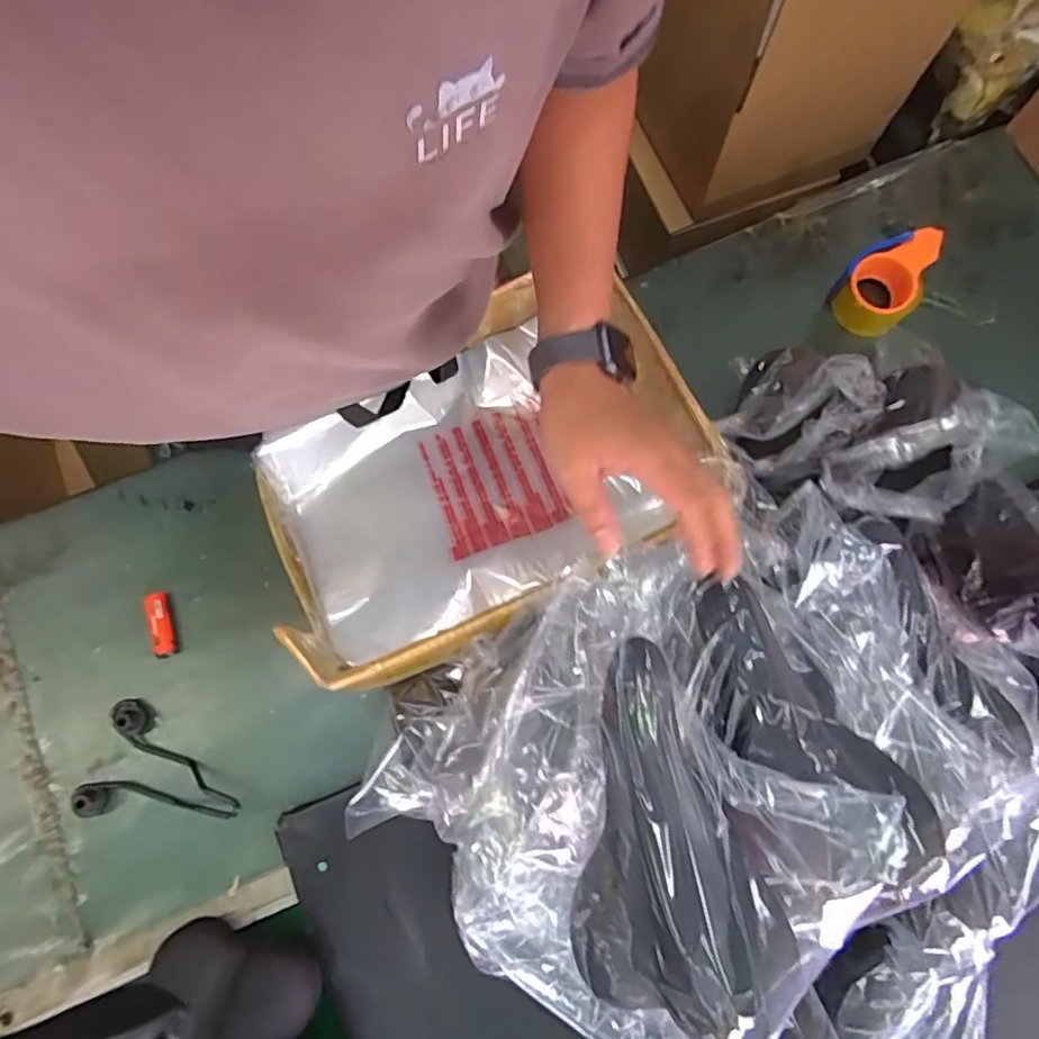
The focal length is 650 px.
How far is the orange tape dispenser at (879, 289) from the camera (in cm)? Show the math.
Edges: (839, 326), (944, 230)
Physical span ~ 17.5 cm
Span in the image = sqrt((944 - 839)**2 + (326 - 230)**2) = 142 px
Distance = focal length * physical span / span in the image = 650 * 17.5 / 142 = 80.1 cm
